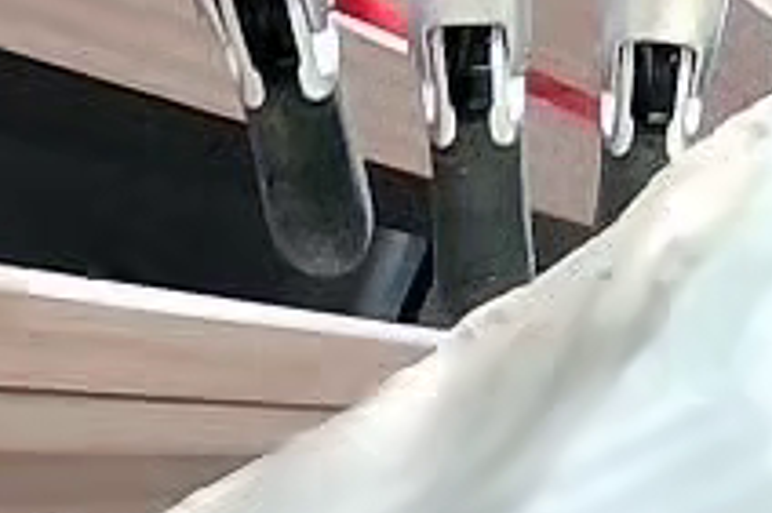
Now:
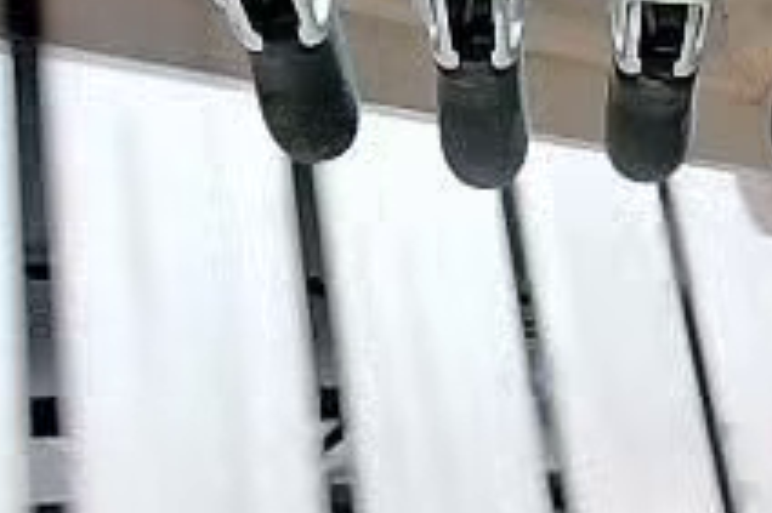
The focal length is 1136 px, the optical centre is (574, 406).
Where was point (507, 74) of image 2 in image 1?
on the gripper
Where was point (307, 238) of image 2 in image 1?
out of view
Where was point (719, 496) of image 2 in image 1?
out of view
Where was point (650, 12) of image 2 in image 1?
on the gripper
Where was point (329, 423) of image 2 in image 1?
out of view
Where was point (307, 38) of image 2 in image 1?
on the gripper
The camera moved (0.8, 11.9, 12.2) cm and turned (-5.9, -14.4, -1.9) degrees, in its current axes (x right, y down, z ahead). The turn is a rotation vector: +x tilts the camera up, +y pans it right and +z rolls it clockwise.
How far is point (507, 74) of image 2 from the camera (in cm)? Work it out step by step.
Match in image 1: it moves with the camera, so can't triangulate
Depth ≈ 17.4 cm
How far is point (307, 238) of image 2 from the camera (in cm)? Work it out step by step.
Match in image 1: out of view, so can't triangulate
Depth ≈ 32.6 cm
